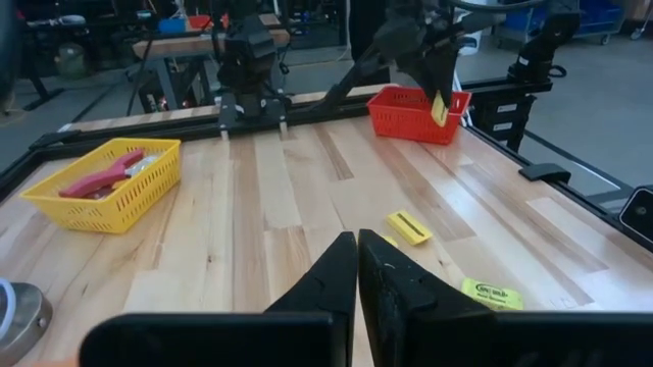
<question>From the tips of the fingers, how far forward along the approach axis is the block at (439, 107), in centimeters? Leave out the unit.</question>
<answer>36.6</answer>
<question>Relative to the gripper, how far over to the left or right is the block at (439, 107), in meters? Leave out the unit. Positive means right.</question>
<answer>0.140</answer>
